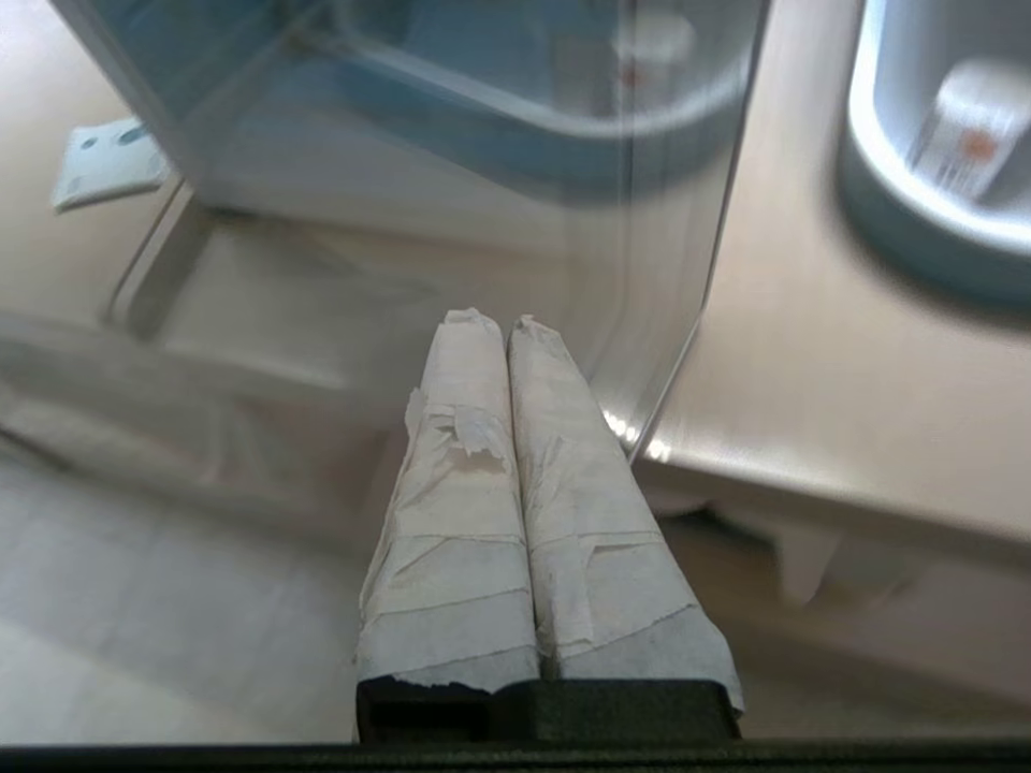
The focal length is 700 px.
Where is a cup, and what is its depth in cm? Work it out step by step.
Location: (976, 128)
Edge pixels: (936, 96), (1013, 148)
Apparent size = sqrt((1013 - 936)**2 + (148 - 96)**2) = 93 px
Real size ~ 4.8 cm
Distance = focal length * real size / apparent size = 700 * 4.8 / 93 = 36.1 cm
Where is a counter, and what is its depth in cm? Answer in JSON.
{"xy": [827, 364], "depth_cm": 39.5}
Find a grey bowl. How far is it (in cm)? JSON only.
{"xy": [933, 232], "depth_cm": 37.7}
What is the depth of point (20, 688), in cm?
138.0
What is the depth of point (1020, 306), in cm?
38.2
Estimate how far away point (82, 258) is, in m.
0.580
